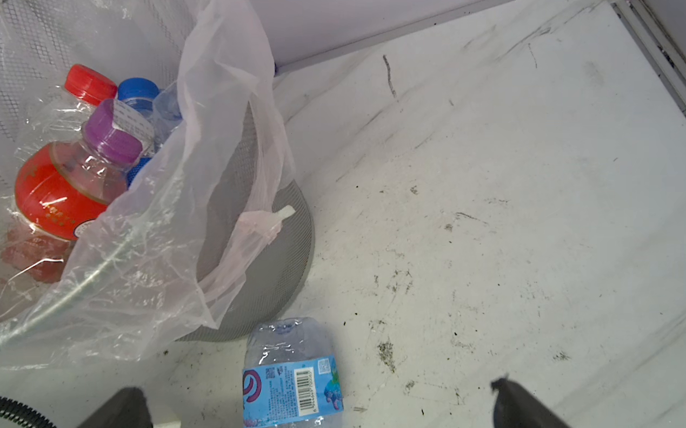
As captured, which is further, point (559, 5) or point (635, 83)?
point (559, 5)

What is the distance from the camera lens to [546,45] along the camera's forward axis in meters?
0.463

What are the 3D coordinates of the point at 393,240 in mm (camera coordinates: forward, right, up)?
(418, 54, -27)

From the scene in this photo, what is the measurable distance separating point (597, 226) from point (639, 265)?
45 millimetres

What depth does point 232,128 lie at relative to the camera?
15.9 cm

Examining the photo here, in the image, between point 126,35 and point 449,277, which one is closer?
point 126,35

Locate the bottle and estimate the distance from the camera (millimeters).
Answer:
(292, 420), 332 millimeters

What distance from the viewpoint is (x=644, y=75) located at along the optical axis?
16.80 inches

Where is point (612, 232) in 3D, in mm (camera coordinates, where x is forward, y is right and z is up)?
(380, 261, -15)

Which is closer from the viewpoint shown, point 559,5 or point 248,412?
point 248,412

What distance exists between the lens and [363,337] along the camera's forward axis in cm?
39.0

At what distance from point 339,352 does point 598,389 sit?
0.229 meters

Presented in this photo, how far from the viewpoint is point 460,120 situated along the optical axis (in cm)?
45.2

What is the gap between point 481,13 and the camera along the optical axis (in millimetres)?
501

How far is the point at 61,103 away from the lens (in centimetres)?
30.8

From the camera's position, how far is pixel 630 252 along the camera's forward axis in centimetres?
37.0

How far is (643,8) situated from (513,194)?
1.088ft

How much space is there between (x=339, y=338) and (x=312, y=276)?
0.070 meters
